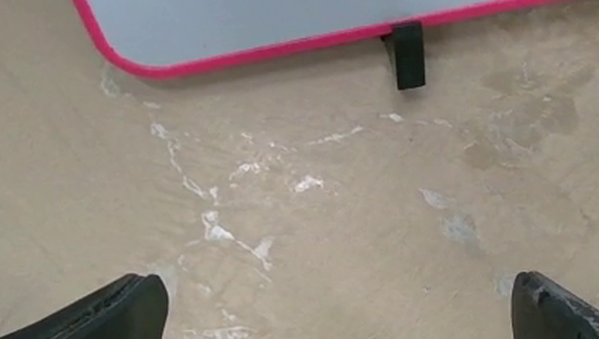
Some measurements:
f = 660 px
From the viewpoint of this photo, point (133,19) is 28.7 centimeters away.
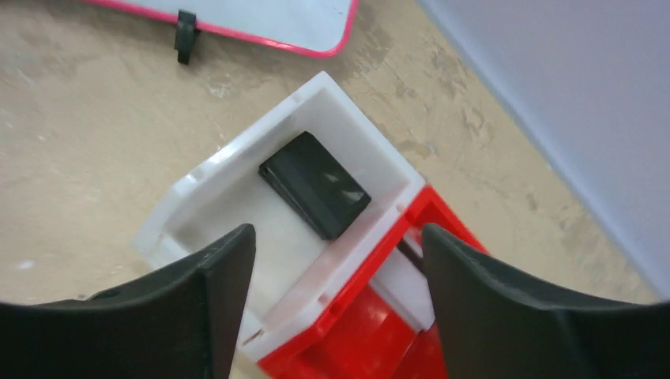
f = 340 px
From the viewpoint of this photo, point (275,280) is 28.7 centimeters away.
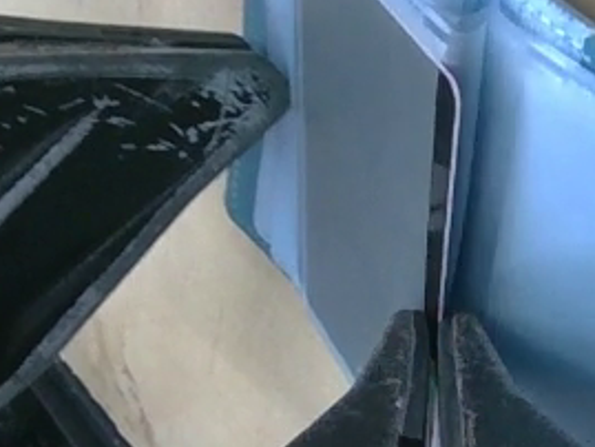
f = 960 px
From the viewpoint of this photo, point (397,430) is 9.4 centimeters away.
